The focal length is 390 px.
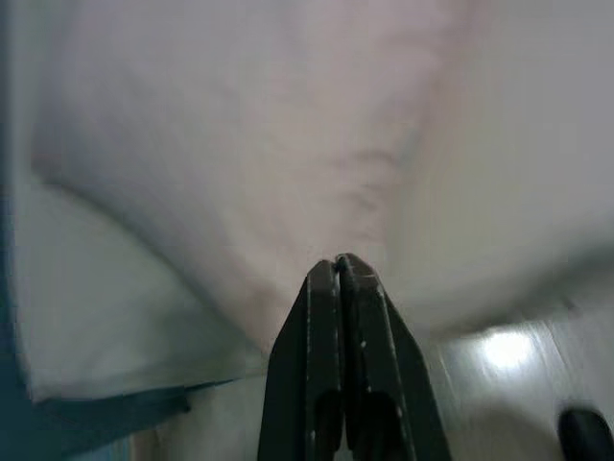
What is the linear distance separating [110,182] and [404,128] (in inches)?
8.06

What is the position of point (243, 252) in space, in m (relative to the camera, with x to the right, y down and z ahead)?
(-0.037, 0.012, 0.225)

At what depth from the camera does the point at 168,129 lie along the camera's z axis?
241mm

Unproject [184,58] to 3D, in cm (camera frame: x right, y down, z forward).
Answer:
(-7.7, -10.9, 24.3)

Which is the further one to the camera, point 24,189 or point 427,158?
point 24,189

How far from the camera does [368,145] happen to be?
0.240 metres

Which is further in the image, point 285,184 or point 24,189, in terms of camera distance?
point 24,189

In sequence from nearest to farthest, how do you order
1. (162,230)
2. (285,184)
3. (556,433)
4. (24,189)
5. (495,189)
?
(285,184) < (162,230) < (495,189) < (24,189) < (556,433)

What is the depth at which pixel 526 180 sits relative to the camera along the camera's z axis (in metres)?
0.299

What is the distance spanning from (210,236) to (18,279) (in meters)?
0.311

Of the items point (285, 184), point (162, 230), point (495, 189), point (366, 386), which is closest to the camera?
point (366, 386)

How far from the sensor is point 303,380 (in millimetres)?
70

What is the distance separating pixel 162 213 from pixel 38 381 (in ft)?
0.868

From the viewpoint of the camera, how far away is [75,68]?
0.936 ft

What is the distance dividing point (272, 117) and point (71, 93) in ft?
0.540

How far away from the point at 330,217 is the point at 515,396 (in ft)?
2.077

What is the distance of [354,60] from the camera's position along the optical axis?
23.1 centimetres

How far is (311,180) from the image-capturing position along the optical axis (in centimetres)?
22.5

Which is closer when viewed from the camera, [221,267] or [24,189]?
[221,267]

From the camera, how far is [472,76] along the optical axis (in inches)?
12.50

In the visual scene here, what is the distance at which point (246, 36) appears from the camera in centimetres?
23.4

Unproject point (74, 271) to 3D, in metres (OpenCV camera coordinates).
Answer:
(-0.234, 0.040, 0.391)

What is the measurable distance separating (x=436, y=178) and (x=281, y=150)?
0.148m
